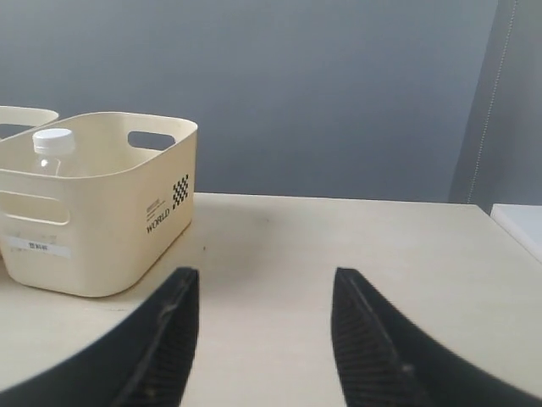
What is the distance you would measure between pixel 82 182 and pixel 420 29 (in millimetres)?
750

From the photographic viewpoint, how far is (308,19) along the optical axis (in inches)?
33.95

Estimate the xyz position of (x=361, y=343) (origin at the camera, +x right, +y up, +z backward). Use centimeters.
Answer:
(2.0, -3.5, -9.2)

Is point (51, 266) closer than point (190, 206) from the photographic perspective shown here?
Yes

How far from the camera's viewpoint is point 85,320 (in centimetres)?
41.6

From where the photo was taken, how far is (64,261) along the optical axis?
424 mm

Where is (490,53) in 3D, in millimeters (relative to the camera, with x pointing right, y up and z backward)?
(452, 269, -863)

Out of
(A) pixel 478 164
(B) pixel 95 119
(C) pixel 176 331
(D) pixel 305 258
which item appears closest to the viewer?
(C) pixel 176 331

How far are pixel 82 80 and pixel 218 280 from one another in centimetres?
66.6

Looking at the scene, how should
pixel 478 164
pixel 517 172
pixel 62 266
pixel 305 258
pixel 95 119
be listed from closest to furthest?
pixel 62 266
pixel 305 258
pixel 95 119
pixel 517 172
pixel 478 164

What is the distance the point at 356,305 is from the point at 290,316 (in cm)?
35.0

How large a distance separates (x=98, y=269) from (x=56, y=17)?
682 millimetres

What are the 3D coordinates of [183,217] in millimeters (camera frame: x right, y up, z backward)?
(-118, -43, -568)

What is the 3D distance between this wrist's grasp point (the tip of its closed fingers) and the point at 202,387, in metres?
0.269

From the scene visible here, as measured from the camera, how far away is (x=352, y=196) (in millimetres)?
1018

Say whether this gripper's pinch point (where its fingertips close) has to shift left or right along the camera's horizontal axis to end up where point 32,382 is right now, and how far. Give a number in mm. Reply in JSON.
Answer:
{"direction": "left", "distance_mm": 36}

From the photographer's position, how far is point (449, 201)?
3.332 ft

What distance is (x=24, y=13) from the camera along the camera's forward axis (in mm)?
877

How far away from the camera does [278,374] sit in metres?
0.361

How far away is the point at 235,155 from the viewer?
0.990 metres

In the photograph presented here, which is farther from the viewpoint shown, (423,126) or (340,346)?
(423,126)

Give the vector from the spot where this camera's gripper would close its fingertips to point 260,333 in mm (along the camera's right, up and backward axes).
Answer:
(-9, -111, -286)

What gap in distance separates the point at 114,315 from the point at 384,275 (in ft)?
1.000

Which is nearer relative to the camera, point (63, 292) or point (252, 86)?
point (63, 292)

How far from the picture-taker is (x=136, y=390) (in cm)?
6.5

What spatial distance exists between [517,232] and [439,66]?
0.432 metres

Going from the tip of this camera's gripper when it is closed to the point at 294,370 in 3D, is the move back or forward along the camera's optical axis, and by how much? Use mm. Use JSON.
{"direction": "forward", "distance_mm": 246}
